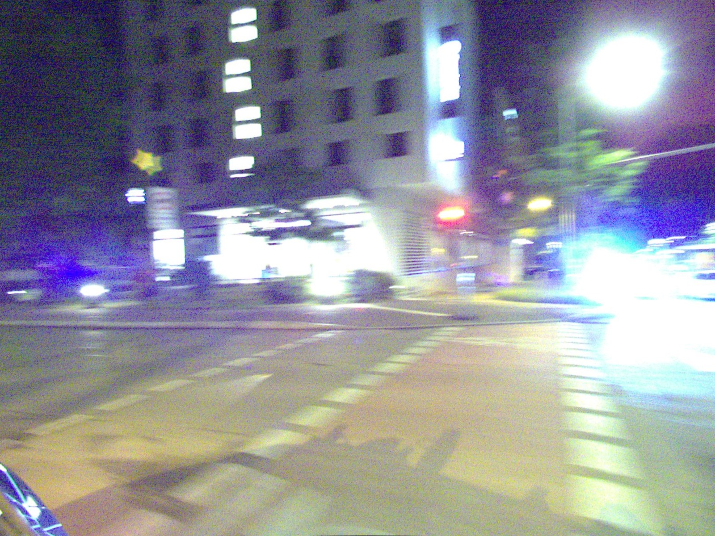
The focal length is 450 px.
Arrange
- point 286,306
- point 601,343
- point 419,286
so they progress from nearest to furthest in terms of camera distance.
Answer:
point 601,343
point 286,306
point 419,286

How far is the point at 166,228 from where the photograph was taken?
46.5 feet

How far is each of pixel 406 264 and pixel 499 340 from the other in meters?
16.6

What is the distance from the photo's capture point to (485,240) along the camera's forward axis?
51.9m

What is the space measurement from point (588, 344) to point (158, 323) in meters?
9.86

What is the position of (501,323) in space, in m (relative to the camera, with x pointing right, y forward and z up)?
(3.50, 10.71, -1.31)

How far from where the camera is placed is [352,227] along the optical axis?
29.4 meters

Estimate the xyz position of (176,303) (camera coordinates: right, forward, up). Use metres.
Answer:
(-6.65, 16.66, -1.27)

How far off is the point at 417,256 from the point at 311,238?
10491 mm

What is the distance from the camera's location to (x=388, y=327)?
10788 mm

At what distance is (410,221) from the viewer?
26209 mm

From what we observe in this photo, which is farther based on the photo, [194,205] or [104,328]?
[194,205]

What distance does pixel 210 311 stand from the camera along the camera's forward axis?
13.6 m

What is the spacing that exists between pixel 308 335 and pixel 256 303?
632cm

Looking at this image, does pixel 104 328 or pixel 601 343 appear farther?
pixel 104 328

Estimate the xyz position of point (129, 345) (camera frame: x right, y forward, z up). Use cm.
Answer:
(-455, 906, -150)

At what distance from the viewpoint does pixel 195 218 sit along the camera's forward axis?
28.7m

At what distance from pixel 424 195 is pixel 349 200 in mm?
6330

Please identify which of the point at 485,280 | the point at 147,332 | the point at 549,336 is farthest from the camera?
the point at 485,280

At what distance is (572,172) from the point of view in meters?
26.8

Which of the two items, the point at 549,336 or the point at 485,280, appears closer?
the point at 549,336

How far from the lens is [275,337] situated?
31.6ft

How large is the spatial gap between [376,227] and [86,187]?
1298cm
